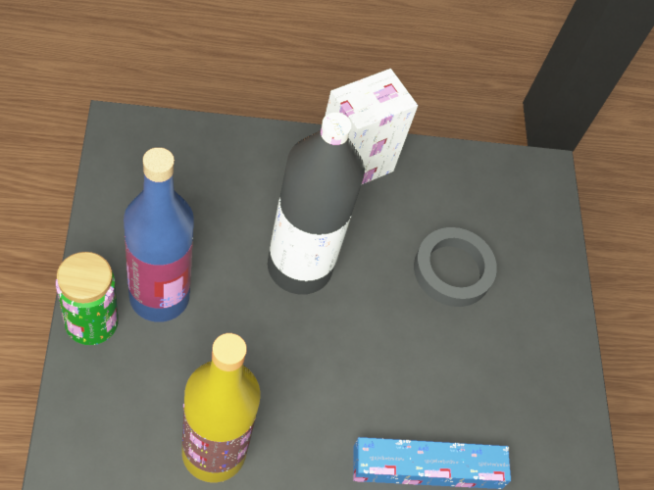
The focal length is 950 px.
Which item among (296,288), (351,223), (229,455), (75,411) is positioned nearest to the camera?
(229,455)

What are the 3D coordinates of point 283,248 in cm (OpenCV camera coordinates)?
(-5.3, 0.4, 116.0)

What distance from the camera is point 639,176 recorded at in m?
2.46

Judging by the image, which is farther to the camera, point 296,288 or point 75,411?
point 296,288

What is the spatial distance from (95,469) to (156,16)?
5.419ft

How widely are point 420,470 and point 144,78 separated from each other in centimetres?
155.3

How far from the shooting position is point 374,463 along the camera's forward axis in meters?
1.10

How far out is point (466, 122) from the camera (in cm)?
246.7

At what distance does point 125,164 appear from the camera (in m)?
1.30

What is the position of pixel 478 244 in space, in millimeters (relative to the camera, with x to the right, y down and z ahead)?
(207, -1, 1290)

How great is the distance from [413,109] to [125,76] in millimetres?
1325

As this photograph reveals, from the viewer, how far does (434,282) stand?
1249 millimetres

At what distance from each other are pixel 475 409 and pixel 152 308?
0.42 meters

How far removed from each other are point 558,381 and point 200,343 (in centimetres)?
46.5

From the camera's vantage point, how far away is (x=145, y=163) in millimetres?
946

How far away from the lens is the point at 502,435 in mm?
1182

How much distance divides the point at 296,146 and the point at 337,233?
0.13m

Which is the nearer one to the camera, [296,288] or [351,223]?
[296,288]

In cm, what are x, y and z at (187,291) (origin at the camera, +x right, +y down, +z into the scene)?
(-17.1, 5.7, 117.0)

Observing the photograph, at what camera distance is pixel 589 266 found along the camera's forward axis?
2303mm

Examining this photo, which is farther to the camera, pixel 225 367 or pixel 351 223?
pixel 351 223

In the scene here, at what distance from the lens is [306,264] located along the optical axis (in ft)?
3.83

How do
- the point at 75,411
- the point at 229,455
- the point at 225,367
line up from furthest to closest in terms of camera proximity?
1. the point at 75,411
2. the point at 229,455
3. the point at 225,367
